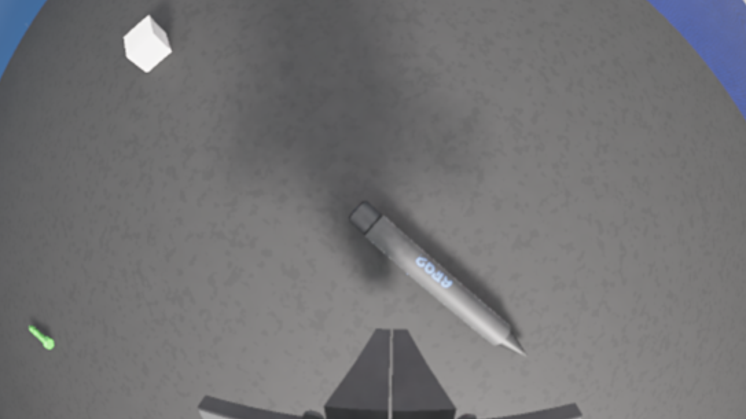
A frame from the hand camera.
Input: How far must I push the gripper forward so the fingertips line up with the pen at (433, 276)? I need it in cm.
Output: 1.3 centimetres.
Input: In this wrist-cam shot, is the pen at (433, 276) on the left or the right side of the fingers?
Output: Right.
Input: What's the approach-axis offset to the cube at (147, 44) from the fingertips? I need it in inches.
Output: 1.5 inches.
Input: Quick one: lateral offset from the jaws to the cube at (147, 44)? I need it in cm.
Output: Left by 13.6 centimetres.
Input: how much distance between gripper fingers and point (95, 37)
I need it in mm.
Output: 294 millimetres.
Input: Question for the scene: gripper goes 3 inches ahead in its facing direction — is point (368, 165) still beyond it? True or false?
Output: False.
